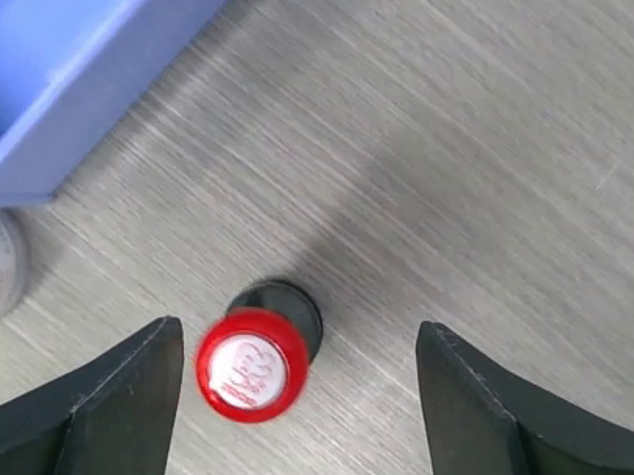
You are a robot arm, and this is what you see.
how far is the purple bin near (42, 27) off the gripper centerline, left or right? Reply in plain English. About 10.8 cm to the left, I think.
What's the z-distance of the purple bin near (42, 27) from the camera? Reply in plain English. About 25.1 cm.
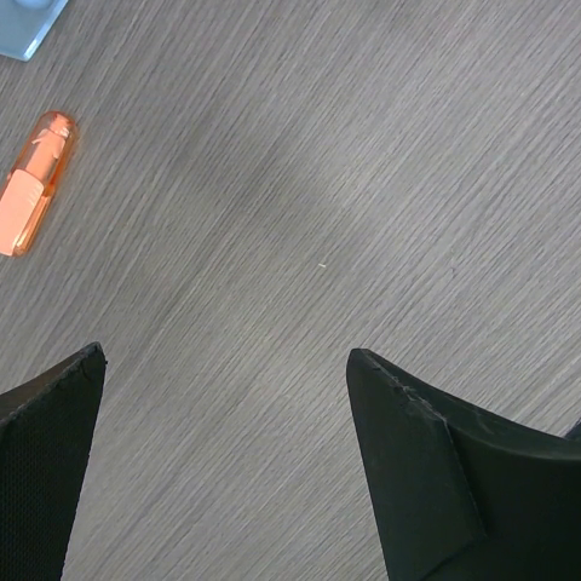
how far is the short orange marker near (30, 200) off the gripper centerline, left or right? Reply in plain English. About 11.1 cm to the left, I think.
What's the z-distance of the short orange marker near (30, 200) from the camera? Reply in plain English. About 25.9 cm.
